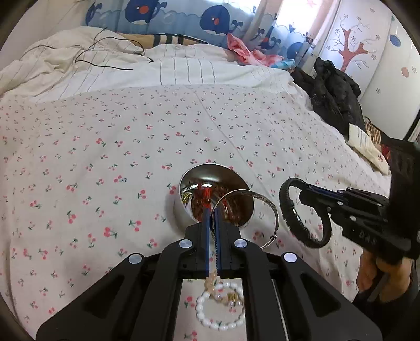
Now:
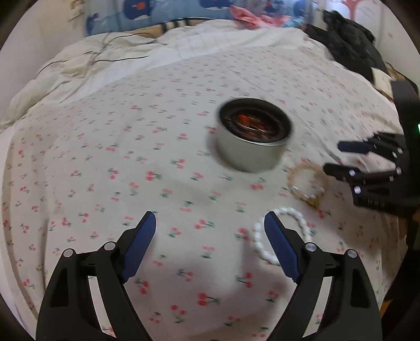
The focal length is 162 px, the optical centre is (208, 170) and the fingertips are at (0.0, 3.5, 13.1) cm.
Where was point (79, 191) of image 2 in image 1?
[39, 226]
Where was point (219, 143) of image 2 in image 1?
[176, 209]
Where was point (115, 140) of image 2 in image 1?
[75, 179]
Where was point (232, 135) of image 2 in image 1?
[186, 211]
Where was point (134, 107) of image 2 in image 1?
[99, 140]
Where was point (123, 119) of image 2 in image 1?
[86, 152]
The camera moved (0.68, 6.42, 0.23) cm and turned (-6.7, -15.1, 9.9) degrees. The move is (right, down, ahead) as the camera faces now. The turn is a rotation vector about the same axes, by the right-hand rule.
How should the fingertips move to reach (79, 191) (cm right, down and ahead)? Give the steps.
Same point in image 1: (39, 226)
Lens distortion: too large to triangulate
Depth ≈ 17.7 cm
Right of the camera ≈ -18.6 cm
Down from the camera ≈ 3.0 cm
From the fingertips = (right, down, depth) - fingertips = (-18.6, 3.0, 17.7) - (0.0, 3.5, 13.1) = (-18.6, -0.5, 4.6) cm
Between the fingers? no
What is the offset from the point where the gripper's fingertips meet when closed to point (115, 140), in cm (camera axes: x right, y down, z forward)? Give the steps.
Same point in image 1: (75, 179)
Lens distortion: too large to triangulate
Depth ≈ 22.2 cm
Right of the camera ≈ -14.7 cm
Down from the camera ≈ -4.7 cm
From the fingertips = (right, down, depth) - fingertips = (-14.7, -4.7, 22.2) - (0.0, 3.5, 13.1) = (-14.7, -8.2, 9.1) cm
Between the fingers? no
